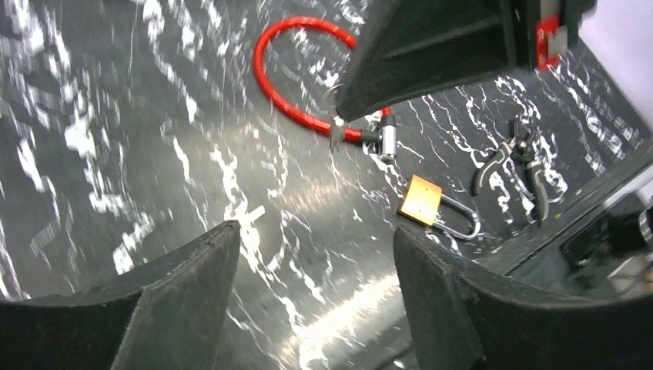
(1) Estimate the straight-line distance from the gripper tips to the lock near x=425, y=196. (in inches) Roughly is fine.
Solution: 12
